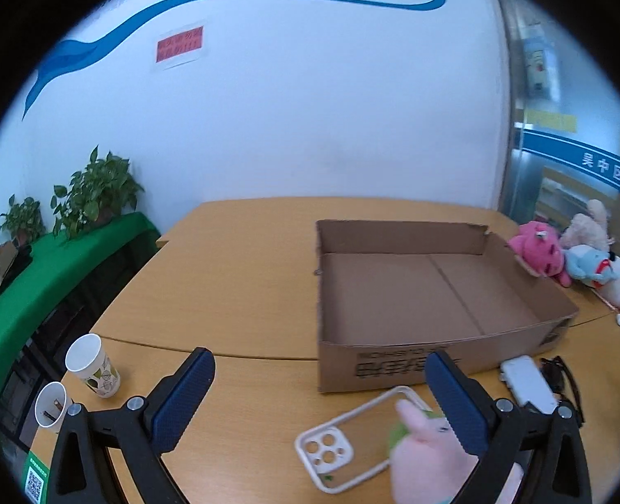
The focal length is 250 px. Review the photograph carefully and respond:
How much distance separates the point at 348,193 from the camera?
3.315 ft

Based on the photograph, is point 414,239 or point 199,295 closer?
point 199,295

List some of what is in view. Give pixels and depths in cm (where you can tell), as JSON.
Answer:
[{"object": "empty cardboard box", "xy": [436, 294], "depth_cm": 41.1}, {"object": "white power bank", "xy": [527, 381]}, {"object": "green-covered ledge", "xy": [42, 278]}, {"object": "clear phone case", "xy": [358, 438]}, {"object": "small pink plush", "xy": [432, 446], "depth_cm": 12.1}]

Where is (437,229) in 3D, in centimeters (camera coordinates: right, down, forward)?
(29.0, -5.7, 52.6)

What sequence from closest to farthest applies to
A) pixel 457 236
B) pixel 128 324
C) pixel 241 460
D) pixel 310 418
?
pixel 241 460 → pixel 310 418 → pixel 128 324 → pixel 457 236

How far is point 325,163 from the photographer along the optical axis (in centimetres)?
95.7

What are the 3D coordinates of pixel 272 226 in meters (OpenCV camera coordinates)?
(-0.109, -0.075, 0.731)

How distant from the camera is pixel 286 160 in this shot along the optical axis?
0.95 meters

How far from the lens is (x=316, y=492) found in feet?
0.51

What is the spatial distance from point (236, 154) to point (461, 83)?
99.6 centimetres

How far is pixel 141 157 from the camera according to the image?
0.92 m

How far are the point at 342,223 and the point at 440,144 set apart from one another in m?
0.71

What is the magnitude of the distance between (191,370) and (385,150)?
1.01 metres

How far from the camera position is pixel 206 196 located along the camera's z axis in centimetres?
102.4

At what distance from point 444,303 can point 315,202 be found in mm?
653

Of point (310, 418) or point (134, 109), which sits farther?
point (134, 109)

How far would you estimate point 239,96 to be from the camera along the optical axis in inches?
32.64

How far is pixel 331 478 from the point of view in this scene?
0.17 meters
